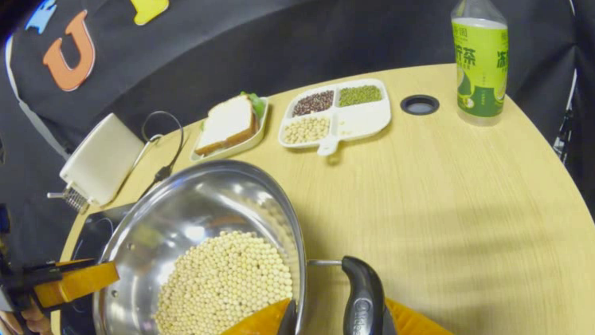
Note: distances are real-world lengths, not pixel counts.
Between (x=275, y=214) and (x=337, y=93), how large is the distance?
276 mm

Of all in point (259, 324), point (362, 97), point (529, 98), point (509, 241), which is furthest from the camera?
point (529, 98)

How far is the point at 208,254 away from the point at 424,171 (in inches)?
9.88

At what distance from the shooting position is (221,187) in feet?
0.839

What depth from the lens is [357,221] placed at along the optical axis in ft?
0.761

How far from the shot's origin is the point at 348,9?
0.453 meters

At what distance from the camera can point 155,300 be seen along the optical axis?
0.230 metres

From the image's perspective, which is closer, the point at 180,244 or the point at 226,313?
the point at 226,313

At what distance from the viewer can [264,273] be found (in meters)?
0.205

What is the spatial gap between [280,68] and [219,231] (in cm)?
47.1

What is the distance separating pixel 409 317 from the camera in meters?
0.096

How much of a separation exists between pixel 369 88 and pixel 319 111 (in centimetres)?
9.2

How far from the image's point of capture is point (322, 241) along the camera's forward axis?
0.757ft

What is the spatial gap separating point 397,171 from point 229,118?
300 mm

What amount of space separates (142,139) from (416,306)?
859 millimetres

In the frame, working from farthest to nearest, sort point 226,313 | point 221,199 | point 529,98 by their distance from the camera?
point 529,98 > point 221,199 > point 226,313

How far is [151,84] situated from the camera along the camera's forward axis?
610 millimetres

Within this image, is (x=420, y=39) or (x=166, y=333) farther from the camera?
(x=420, y=39)

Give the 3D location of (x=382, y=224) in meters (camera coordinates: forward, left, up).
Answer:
(0.219, -0.077, -0.058)

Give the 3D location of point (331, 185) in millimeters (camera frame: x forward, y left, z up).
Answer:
(278, -37, -22)

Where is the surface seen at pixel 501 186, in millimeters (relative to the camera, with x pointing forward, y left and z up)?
(192, -197, -13)

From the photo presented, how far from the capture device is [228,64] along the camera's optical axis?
574 mm

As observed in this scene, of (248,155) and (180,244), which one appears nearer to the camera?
(180,244)
